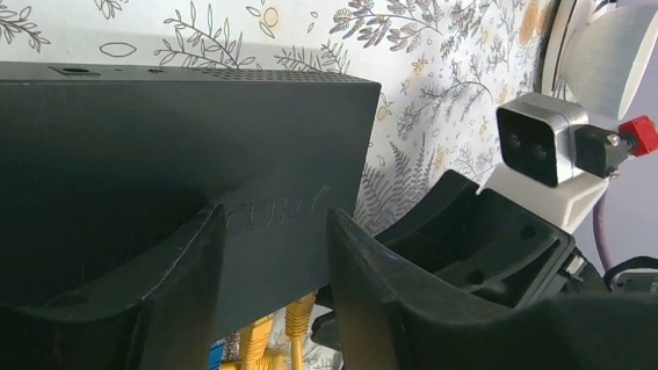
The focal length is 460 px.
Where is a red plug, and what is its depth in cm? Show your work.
Position in the image: (641, 129)
Edges: (632, 119), (649, 152)
Size in pixels = √((649 - 632)² + (152 - 119)²) = 37 px
Real size ≈ 1.8 cm
Depth = focal length × real size / size in pixels = 460 × 1.8 / 37 = 22.4 cm
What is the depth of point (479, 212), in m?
0.254
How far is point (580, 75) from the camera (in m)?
0.464
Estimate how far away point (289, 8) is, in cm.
18.1
